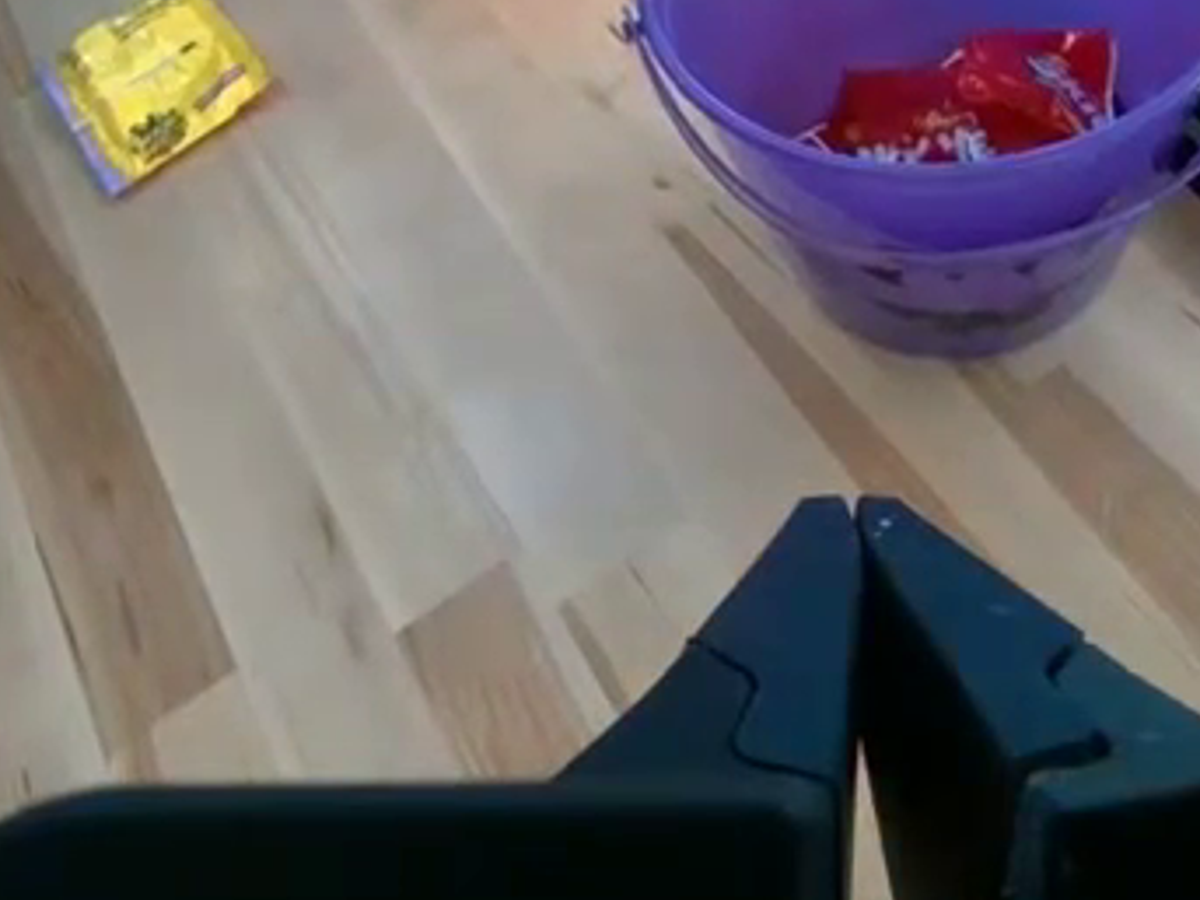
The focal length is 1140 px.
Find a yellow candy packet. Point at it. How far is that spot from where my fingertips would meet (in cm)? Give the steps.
Where the fingertips would meet: at (867, 545), depth ≈ 10.9 cm
Yellow candy packet: at (155, 75), depth ≈ 43.8 cm
Ahead = object depth − fingertip depth = 43.8 − 10.9 = 32.9 cm
Right of the fingertips ≈ -24.4 cm
Down from the fingertips ≈ -12.6 cm
Straight-line distance = √(ahead² + right² + down²) = √(32.9² + (-24.4)² + (-12.6)²) = 42.9 cm
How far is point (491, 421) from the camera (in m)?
0.355
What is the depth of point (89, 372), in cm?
38.8
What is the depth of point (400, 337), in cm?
37.5
